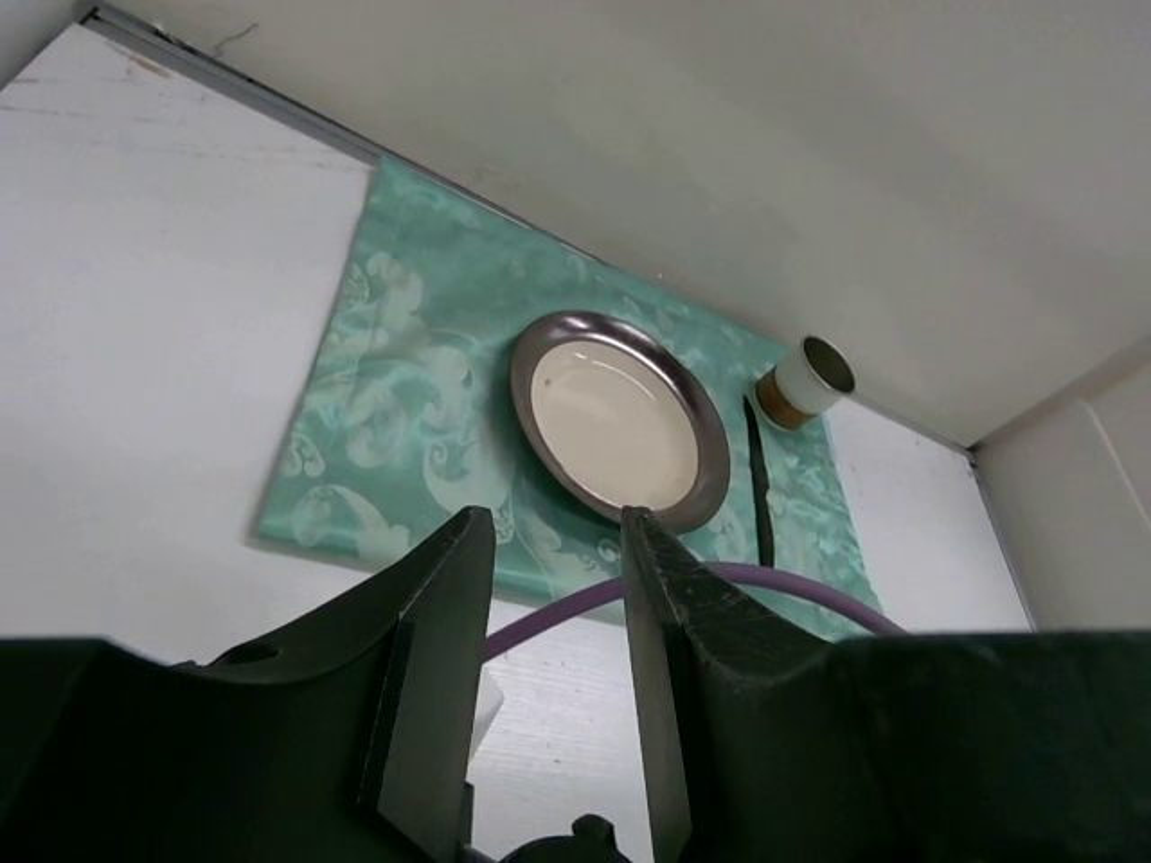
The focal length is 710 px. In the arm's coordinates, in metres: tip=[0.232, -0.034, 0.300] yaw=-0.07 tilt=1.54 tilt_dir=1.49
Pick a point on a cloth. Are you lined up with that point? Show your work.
Cloth: at (405, 435)
Spot straight below the gripper: (276, 781)
Error right in the image ≈ 0.031 m
Error up in the image ≈ 0.229 m
Image right, in the arm's axes = (cos(yaw), sin(yaw)) = (cos(-0.07), sin(-0.07)) = (0.998, -0.070)
Image up, in the arm's axes = (-sin(yaw), cos(yaw)) = (0.070, 0.998)
Move = error right × image right + error up × image up = 0.031 × (0.998, -0.070) + 0.229 × (0.070, 0.998) = (0.047, 0.226) m
Goal = tip + move = (0.232, -0.034) + (0.047, 0.226) = (0.279, 0.192) m
Length of the move = √(0.047² + 0.226²) = 0.231 m
Lined up (within 0.02 m)? 0.231 ≥ 0.02, so no
